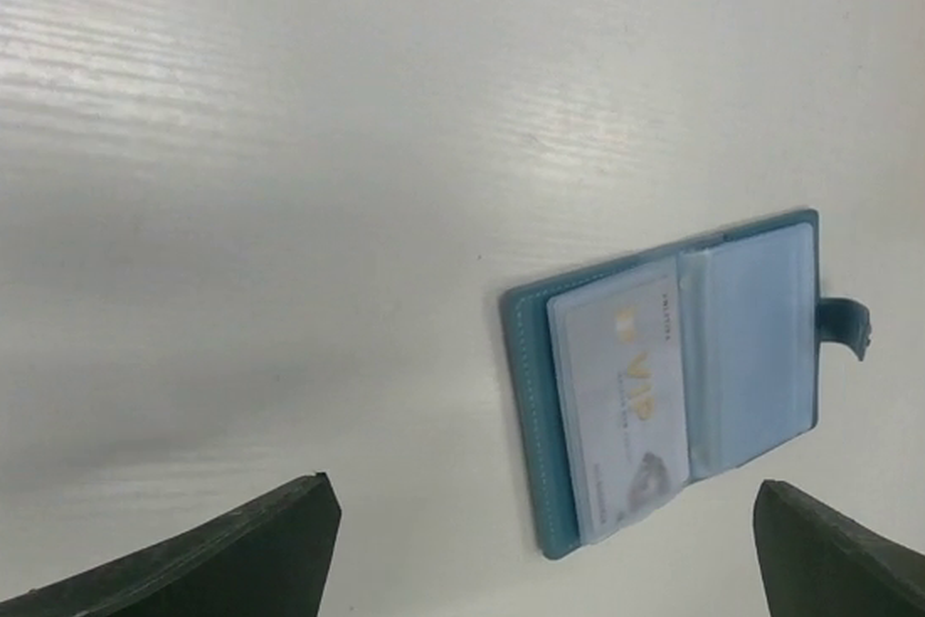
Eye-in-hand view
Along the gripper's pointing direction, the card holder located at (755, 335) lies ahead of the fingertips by 13.7 centimeters.
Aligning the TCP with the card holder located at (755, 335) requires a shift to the right.
